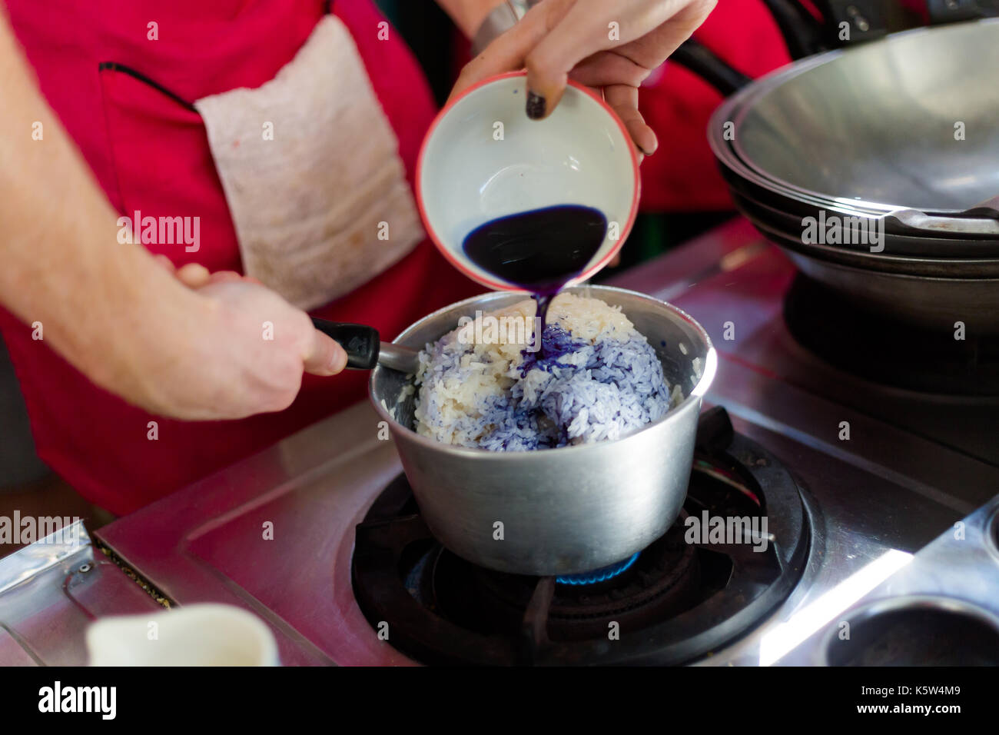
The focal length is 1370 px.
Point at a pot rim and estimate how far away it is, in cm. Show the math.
Pixel: (562, 450)
Edges: (376, 411), (715, 357)
Size in pixels = sqrt((715 - 376)^2 + (411 - 357)^2) = 343 px
Real size: about 17.4 cm
Distance from the camera = focal length * real size / size in pixels = 1370 * 17.4 / 343 = 69.5 cm
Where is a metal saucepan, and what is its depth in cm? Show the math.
Pixel: (552, 481)
Edges: (408, 472), (692, 442)
Size in pixels = sqrt((692 - 408)^2 + (472 - 442)^2) = 286 px
Real size: about 14.5 cm
Distance from the camera = focal length * real size / size in pixels = 1370 * 14.5 / 286 = 69.5 cm
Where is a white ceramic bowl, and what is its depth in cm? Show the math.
Pixel: (522, 168)
Edges: (416, 174), (636, 160)
Size in pixels = sqrt((636 - 416)^2 + (174 - 160)^2) = 220 px
Real size: about 12.8 cm
Distance from the camera = focal length * real size / size in pixels = 1370 * 12.8 / 220 = 79.7 cm
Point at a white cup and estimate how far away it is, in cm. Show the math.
Pixel: (183, 638)
Edges: (87, 640), (273, 636)
Size in pixels = sqrt((273 - 87)^2 + (640 - 636)^2) = 186 px
Real size: about 8.2 cm
Distance from the camera = focal length * real size / size in pixels = 1370 * 8.2 / 186 = 60.4 cm
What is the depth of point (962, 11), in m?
1.033
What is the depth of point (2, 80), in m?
0.639
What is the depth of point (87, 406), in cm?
100.0
